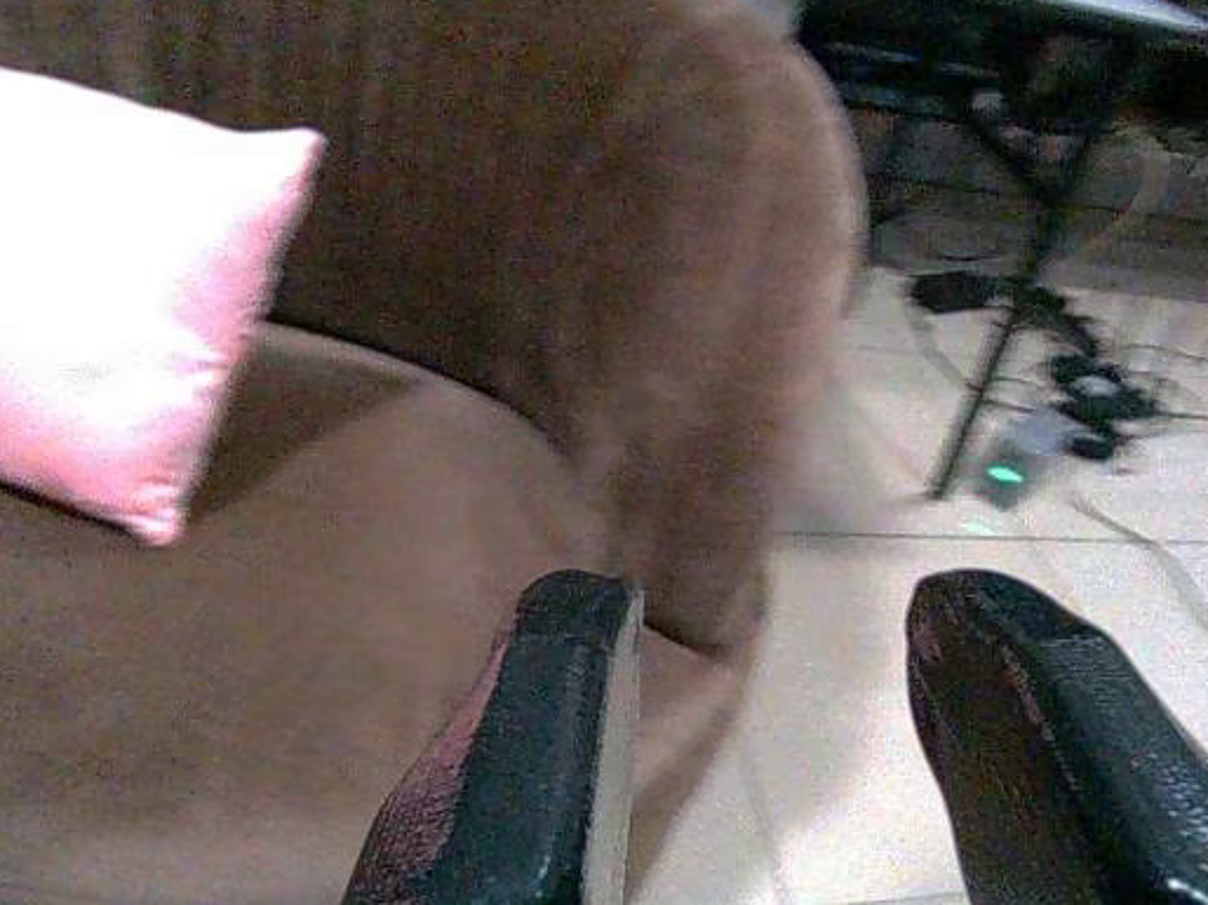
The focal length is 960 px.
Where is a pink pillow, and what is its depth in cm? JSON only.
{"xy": [116, 226], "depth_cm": 57.5}
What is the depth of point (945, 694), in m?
0.094
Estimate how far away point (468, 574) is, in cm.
65.7
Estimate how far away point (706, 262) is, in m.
0.601
